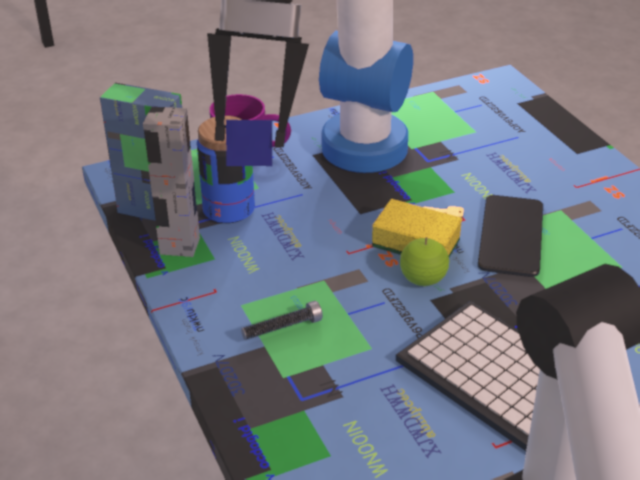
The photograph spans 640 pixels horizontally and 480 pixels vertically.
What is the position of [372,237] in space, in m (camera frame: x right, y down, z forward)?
(0.067, -0.003, 1.301)

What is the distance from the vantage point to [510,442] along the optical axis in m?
1.05

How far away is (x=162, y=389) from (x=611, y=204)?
122.0cm

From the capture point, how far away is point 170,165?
1.21m

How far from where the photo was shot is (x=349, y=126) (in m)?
1.43

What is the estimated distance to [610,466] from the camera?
573 millimetres

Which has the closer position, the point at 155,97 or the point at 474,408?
the point at 474,408

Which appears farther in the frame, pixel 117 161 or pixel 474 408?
pixel 117 161

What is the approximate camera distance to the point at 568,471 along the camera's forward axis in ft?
2.39

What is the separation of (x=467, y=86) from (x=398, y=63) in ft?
1.00

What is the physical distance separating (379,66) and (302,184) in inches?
7.75

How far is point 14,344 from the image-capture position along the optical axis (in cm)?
238.4

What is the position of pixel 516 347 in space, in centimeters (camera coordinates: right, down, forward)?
(22.0, 12.0, 114.0)

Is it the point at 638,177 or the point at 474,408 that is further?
the point at 638,177

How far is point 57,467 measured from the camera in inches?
82.53

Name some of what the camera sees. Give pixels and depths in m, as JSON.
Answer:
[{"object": "bolt", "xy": [284, 321], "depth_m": 1.177}, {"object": "sponge", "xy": [414, 226], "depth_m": 1.285}]

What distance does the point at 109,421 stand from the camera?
2194mm

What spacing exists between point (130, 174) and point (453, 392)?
51.6cm
